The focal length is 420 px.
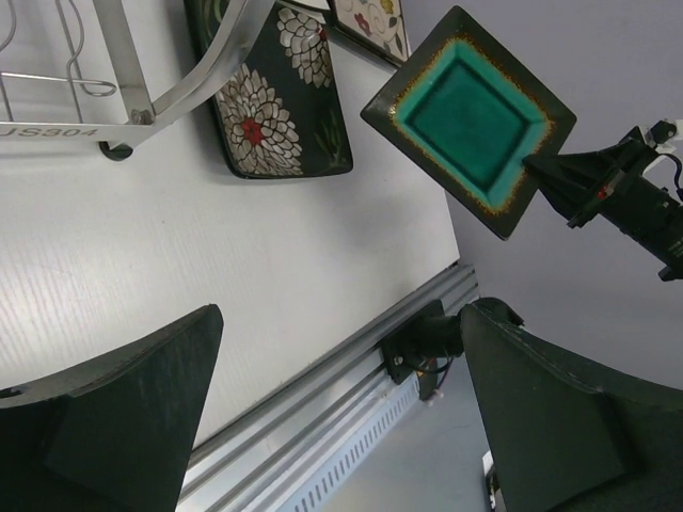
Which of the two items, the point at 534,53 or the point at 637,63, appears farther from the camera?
the point at 534,53

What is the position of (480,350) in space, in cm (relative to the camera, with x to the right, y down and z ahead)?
(4.2, 2.7, 12.7)

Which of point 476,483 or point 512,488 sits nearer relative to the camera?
point 512,488

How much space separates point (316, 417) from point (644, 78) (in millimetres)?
730

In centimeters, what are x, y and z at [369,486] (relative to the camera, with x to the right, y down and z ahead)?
(3.3, 28.3, 52.5)

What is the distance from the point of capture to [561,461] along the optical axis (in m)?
0.080

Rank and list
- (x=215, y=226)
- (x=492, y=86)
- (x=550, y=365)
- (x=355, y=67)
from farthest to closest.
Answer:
(x=355, y=67) → (x=492, y=86) → (x=215, y=226) → (x=550, y=365)

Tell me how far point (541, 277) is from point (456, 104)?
1.626 feet

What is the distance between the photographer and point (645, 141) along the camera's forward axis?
0.483 m

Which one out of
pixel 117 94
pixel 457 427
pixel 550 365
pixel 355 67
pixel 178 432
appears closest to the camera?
pixel 550 365

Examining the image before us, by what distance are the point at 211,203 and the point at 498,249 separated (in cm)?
64.9

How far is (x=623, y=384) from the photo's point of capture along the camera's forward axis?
7.6 centimetres

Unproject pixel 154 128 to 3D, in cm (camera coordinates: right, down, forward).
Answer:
(-13.2, -9.4, 29.0)

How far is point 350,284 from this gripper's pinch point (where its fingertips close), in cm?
40.2

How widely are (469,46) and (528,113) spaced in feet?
0.350

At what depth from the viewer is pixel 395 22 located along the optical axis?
708 millimetres

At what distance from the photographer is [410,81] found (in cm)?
45.2

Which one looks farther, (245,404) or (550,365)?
(245,404)

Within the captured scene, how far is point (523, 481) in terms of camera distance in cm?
9.7

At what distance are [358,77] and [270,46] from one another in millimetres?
204

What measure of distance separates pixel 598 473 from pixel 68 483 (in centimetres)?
8.8

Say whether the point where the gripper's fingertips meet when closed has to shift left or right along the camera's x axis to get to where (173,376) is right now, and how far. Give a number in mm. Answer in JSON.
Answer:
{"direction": "left", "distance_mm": 42}

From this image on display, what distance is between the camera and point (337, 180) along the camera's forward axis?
1.826 ft

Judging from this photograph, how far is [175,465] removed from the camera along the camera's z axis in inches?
4.30

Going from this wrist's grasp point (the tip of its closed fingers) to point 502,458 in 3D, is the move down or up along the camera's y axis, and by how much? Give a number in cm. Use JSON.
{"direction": "down", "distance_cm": 3.5}

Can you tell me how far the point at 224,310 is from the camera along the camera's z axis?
15.42 inches

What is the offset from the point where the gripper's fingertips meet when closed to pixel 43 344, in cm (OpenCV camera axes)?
(-19.8, 3.7, 12.5)
